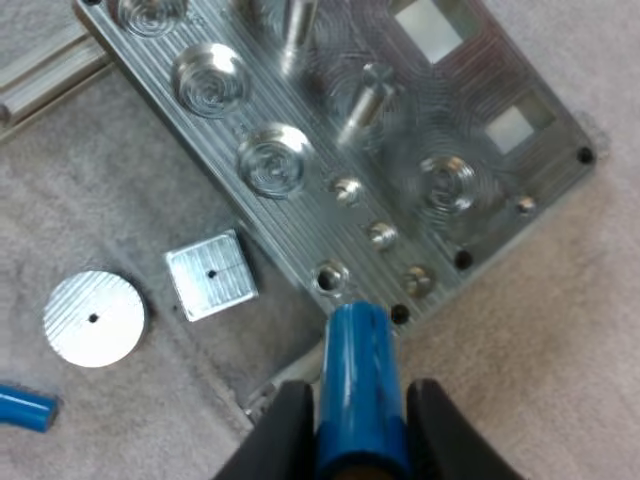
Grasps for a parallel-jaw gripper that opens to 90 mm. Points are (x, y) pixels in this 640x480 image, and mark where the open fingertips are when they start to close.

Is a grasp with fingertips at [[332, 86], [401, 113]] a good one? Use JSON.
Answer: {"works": true}

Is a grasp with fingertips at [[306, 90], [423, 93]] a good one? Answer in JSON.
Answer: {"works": true}

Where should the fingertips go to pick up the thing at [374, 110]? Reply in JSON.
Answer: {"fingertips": [[332, 82], [396, 125]]}

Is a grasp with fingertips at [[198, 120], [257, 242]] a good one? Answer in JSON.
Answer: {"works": false, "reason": "slips"}

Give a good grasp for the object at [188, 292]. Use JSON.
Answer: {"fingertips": [[159, 297], [263, 258]]}

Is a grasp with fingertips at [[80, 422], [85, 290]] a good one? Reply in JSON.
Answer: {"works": false, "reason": "finger_hits_object"}

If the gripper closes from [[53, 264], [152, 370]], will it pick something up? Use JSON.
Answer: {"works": true}

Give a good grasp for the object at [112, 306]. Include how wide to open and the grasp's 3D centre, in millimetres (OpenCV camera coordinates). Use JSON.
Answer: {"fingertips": [[97, 384], [107, 255]], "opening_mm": 71, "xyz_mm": [-124, 38, 339]}

